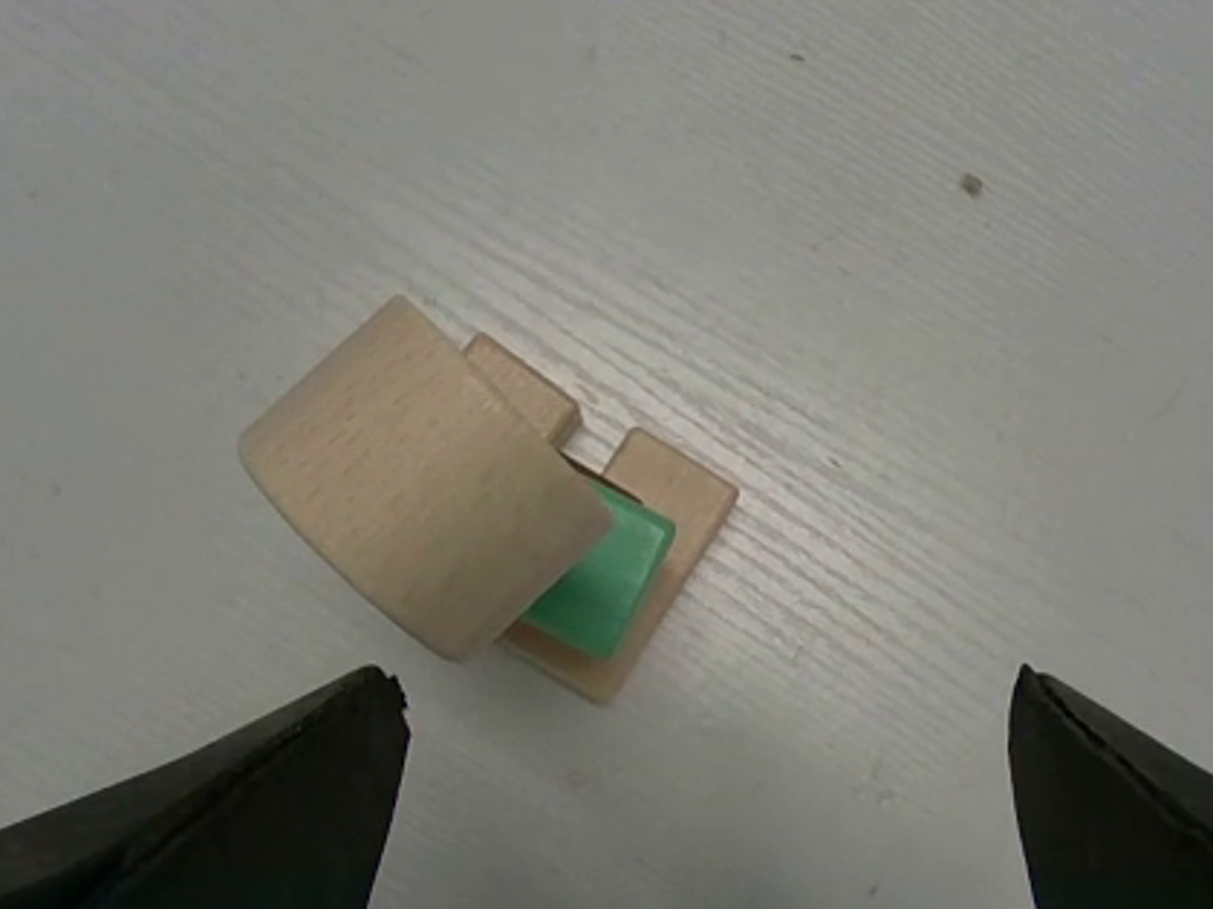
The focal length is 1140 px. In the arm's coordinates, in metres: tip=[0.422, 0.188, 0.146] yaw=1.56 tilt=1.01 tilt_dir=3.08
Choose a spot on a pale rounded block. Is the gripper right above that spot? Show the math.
Pale rounded block: at (394, 457)
Spot straight below the gripper: (683, 704)
Error right in the image ≈ -0.038 m
Error up in the image ≈ 0.029 m
Image right, in the arm's axes = (cos(yaw), sin(yaw)) = (cos(1.56), sin(1.56)) = (0.011, 1.000)
Image up, in the arm's axes = (-sin(yaw), cos(yaw)) = (-1.000, 0.011)
Move = error right × image right + error up × image up = -0.038 × (0.011, 1.000) + 0.029 × (-1.000, 0.011) = (-0.029, -0.038) m
New position = tip + move = (0.422, 0.188) + (-0.029, -0.038) = (0.393, 0.150) m
Distance to move = √((-0.029)² + (-0.038)²) = 0.048 m
Lined up (within 0.02 m)? 0.048 ≥ 0.02, so no
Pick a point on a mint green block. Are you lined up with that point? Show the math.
Mint green block: at (587, 613)
Spot straight below the gripper: (683, 704)
Error right in the image ≈ -0.019 m
Error up in the image ≈ 0.017 m
Image right, in the arm's axes = (cos(yaw), sin(yaw)) = (cos(1.56), sin(1.56)) = (0.011, 1.000)
Image up, in the arm's axes = (-sin(yaw), cos(yaw)) = (-1.000, 0.011)
Move = error right × image right + error up × image up = -0.019 × (0.011, 1.000) + 0.017 × (-1.000, 0.011) = (-0.017, -0.019) m
New position = tip + move = (0.422, 0.188) + (-0.017, -0.019) = (0.405, 0.169) m
Distance to move = √((-0.017)² + (-0.019)²) = 0.025 m
Lined up (within 0.02 m)? 0.025 ≥ 0.02, so no
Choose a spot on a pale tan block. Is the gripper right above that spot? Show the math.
Pale tan block: at (665, 477)
Spot straight below the gripper: (683, 704)
Error right in the image ≈ -0.005 m
Error up in the image ≈ 0.053 m
Image right, in the arm's axes = (cos(yaw), sin(yaw)) = (cos(1.56), sin(1.56)) = (0.011, 1.000)
Image up, in the arm's axes = (-sin(yaw), cos(yaw)) = (-1.000, 0.011)
Move = error right × image right + error up × image up = -0.005 × (0.011, 1.000) + 0.053 × (-1.000, 0.011) = (-0.053, -0.004) m
New position = tip + move = (0.422, 0.188) + (-0.053, -0.004) = (0.369, 0.184) m
Distance to move = √((-0.053)² + (-0.004)²) = 0.053 m
Lined up (within 0.02 m)? 0.053 ≥ 0.02, so no
